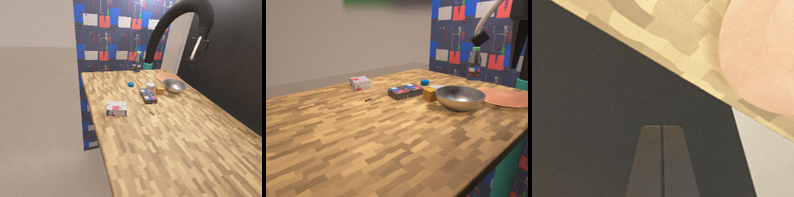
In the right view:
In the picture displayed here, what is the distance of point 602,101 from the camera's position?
364 mm

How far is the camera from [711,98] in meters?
0.559

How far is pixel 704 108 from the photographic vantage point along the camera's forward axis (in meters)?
0.520

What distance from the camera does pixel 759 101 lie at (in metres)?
0.267

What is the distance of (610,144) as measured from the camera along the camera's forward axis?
33.3 cm

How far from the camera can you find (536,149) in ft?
0.890

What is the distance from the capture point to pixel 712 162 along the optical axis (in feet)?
1.440
